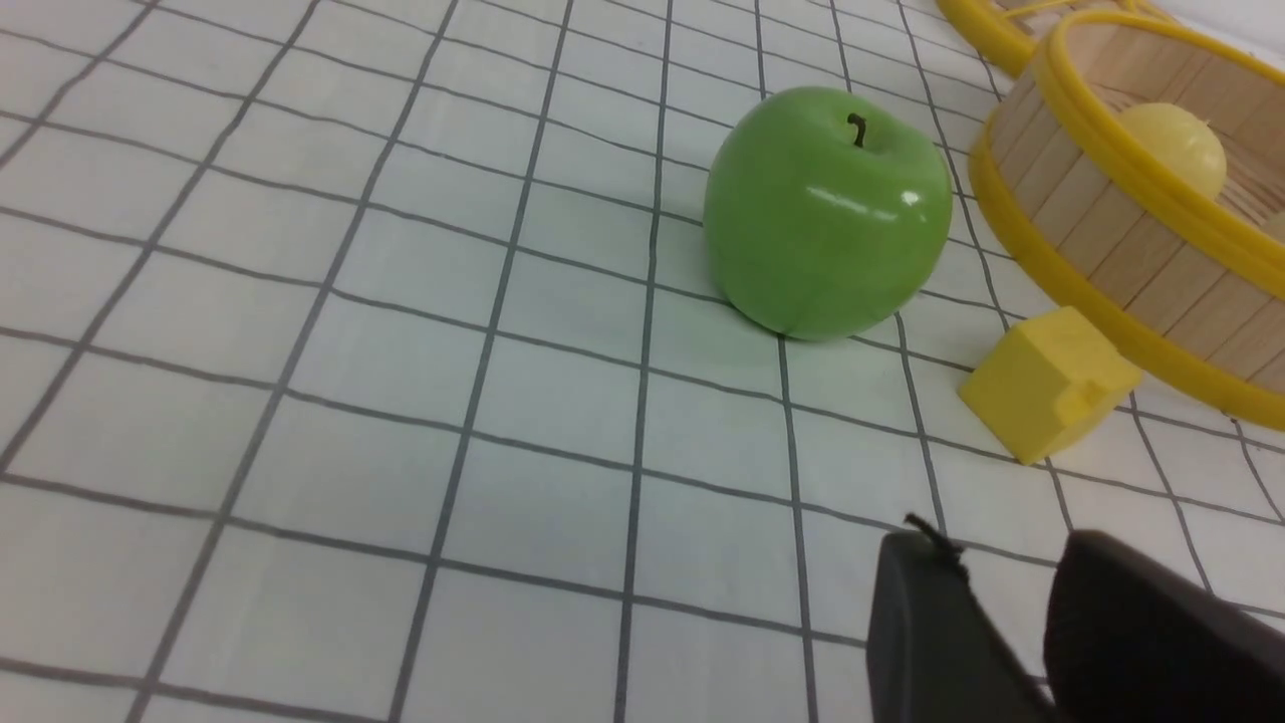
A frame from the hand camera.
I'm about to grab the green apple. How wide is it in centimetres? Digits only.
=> 7.6
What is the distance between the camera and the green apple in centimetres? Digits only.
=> 26.3
